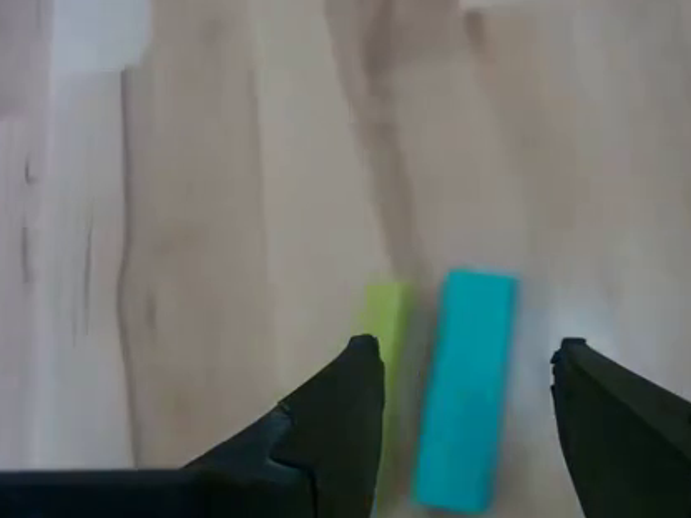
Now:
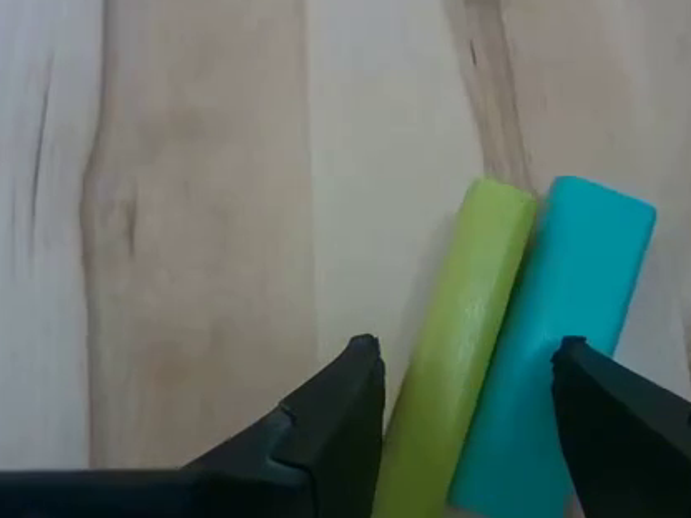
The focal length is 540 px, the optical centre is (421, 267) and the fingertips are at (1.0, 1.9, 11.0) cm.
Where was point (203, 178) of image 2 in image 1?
[197, 274]
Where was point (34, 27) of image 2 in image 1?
[79, 175]
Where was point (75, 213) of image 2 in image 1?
[114, 304]
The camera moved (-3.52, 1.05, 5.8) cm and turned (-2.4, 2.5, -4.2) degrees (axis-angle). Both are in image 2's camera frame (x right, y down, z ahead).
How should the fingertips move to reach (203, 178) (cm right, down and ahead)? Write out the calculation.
In image 1: (197, 274)
Lens distortion: small
Without the rotation = (197, 274) rotated by (2.4, -2.5, 4.2) degrees = (170, 234)
Shift in y = 234 - 178 = 56 px
Pixels from centre = 234 - 267 = -33 px
Depth = (focal length * move down - pixels from centre * move ahead) / shift = (540 * 1.05 - (-33) * 5.8) / 56 = (567 - (-191.4)) / 56 = 758.4 / 56 = 13.5 cm
Right of the camera = (x - centre x) * depth / focal length = (203 - 421) * 13.5 / 540 = -5.5 cm
Down from the camera = (y - centre y) * depth / focal length = (178 - 267) * 13.5 / 540 = -2.2 cm
From the fingertips = (right, down, depth) - fingertips = (-5.5, -2.2, 13.5) - (1.0, 1.9, 11.0) = (-6.5, -4.1, 2.5) cm
Is that point where the fingertips would close? no
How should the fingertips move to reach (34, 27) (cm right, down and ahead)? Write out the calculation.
In image 1: (79, 175)
Lens distortion: small
Without the rotation = (79, 175) rotated by (2.4, -2.5, 4.2) degrees = (51, 122)
Shift in y = 122 - 27 = 95 px
Pixels from centre = 122 - 267 = -145 px
Depth = (focal length * move down - pixels from centre * move ahead) / shift = (540 * 1.05 - (-145) * 5.8) / 95 = (567 - (-841)) / 95 = 1408 / 95 = 14.8 cm
Right of the camera ~ -10.8 cm
Down from the camera ~ -6.7 cm
From the fingertips = (right, down, depth) - fingertips = (-10.8, -6.7, 14.8) - (1.0, 1.9, 11.0) = (-11.8, -8.6, 3.8) cm
Is that point where the fingertips would close? no
